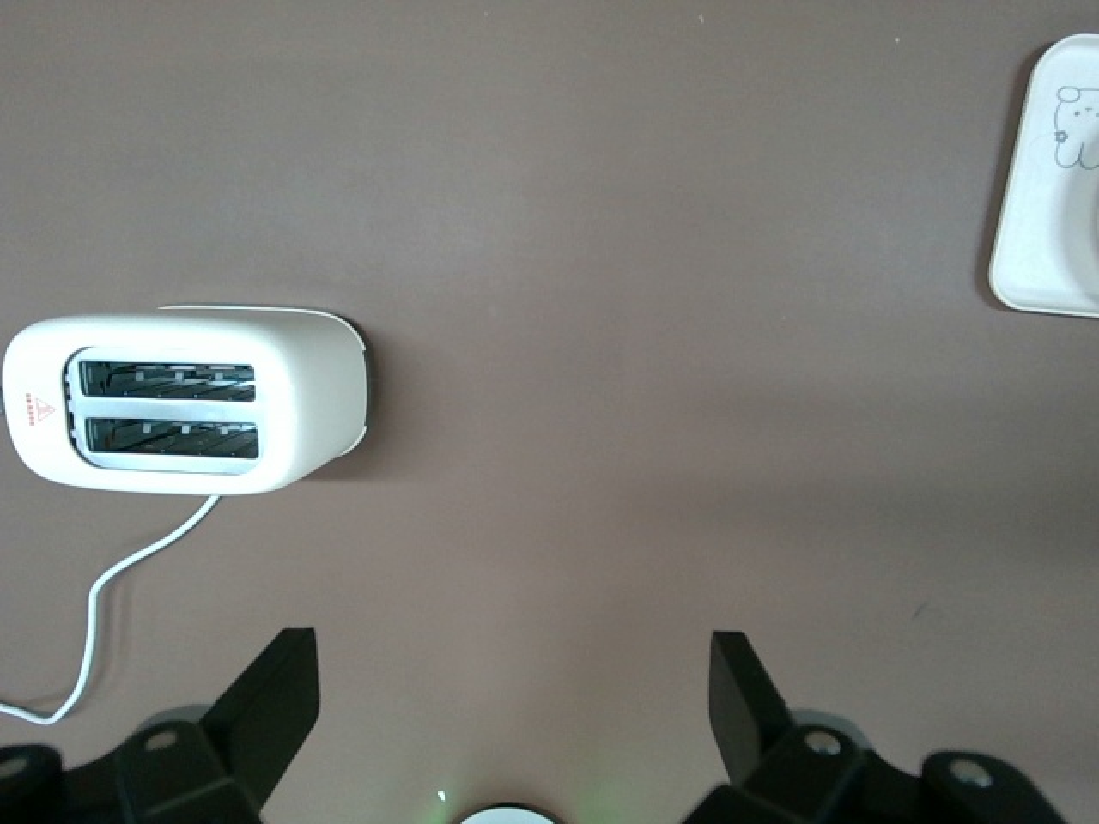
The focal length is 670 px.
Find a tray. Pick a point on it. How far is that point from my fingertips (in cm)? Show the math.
Where the fingertips would meet: at (513, 671), depth ~ 16.4 cm
Tray: at (1046, 191), depth ~ 56.2 cm
Forward = object depth - fingertip depth = 56.2 - 16.4 = 39.8 cm
Right of the fingertips ~ 42.9 cm
Down from the fingertips ~ -25.7 cm
Straight-line distance = sqrt(forward**2 + right**2 + down**2) = sqrt(39.8**2 + 42.9**2 + (-25.7)**2) = 63.9 cm
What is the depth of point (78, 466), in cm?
48.1
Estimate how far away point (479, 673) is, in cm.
67.1
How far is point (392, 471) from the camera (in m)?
0.637
